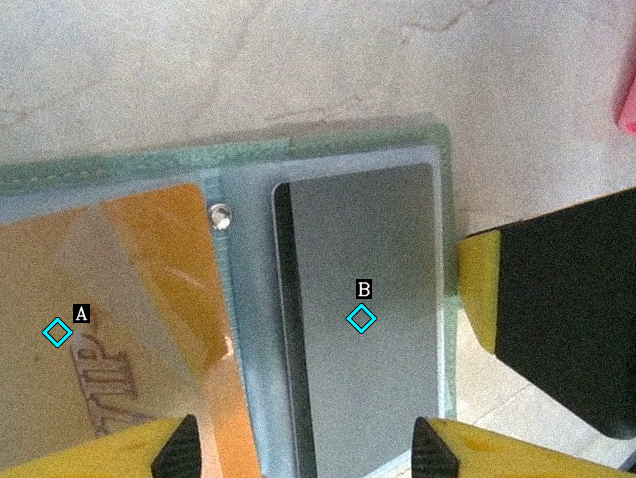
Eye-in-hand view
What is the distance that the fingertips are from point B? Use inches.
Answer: 2.0 in
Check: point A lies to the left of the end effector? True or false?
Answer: True
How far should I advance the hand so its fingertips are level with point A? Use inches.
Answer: 0.4 in
